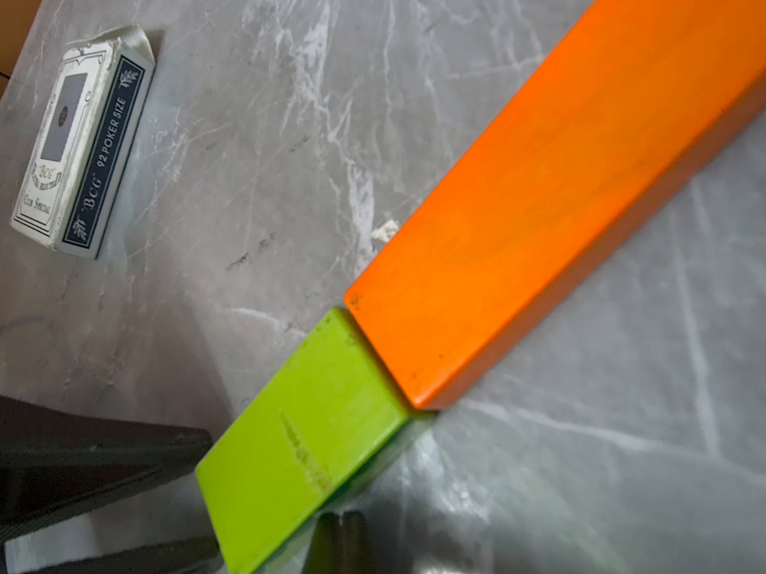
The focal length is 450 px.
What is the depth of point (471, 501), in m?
0.087
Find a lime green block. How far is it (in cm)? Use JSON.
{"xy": [330, 409], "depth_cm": 9.3}
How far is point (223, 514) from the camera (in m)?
0.106
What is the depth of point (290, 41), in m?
0.151
